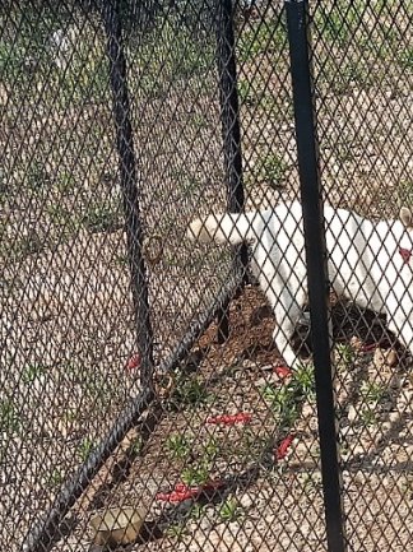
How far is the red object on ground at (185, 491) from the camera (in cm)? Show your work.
Endpoints: (155, 498), (223, 483)
Real span ≈ 22.4 cm
Span in the image = √((223 − 155)² + (498 − 483)²) = 70 px
Focal length ≈ 1050 px
Depth = focal length × real span ÷ span in the image = 1050 × 22.4 ÷ 70 = 336.0 cm
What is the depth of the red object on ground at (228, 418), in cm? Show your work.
Endpoints: (207, 422), (251, 417)
Real span ≈ 16.0 cm
Span in the image = √((251 − 207)² + (422 − 417)²) = 44 px
Depth = focal length × real span ÷ span in the image = 1050 × 16.0 ÷ 44 = 381.8 cm
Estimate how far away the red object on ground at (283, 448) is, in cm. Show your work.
Endpoints: (290, 434), (277, 459)
Real span ≈ 9.8 cm
Span in the image = √((290 − 277)² + (459 − 434)²) = 28 px
Depth = focal length × real span ÷ span in the image = 1050 × 9.8 ÷ 28 = 367.5 cm
